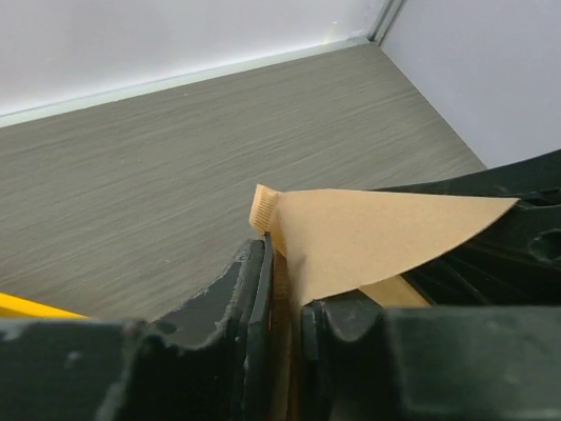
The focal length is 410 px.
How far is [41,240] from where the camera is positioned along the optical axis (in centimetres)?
48.2

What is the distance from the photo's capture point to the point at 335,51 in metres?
0.806

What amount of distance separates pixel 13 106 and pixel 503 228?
24.98 inches

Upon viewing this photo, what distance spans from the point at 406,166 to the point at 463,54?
25.0 centimetres

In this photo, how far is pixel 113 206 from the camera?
0.525 m

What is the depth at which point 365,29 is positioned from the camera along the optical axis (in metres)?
0.858

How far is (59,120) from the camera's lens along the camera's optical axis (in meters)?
0.569

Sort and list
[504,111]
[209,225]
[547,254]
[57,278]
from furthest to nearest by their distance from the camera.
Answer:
[504,111] → [209,225] → [57,278] → [547,254]

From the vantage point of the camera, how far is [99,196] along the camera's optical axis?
527mm

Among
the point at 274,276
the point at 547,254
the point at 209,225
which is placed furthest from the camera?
the point at 209,225

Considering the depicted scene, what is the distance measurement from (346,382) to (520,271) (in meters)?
0.080

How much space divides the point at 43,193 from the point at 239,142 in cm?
26.9

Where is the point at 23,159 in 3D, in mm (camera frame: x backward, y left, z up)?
(-527, 326, 65)

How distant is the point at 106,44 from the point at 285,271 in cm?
55.4

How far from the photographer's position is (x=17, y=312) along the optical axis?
1.271 feet

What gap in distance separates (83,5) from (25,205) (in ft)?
0.831

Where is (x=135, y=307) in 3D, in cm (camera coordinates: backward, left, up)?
(-47.1, 16.3, -10.9)

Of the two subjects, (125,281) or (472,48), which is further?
(472,48)

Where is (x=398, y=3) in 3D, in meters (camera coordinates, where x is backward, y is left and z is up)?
(-0.803, -0.235, 0.412)

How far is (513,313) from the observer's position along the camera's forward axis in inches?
1.36

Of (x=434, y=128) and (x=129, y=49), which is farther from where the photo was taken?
(x=434, y=128)

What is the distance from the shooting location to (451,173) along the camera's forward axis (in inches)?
27.96

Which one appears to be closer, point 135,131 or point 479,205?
point 479,205
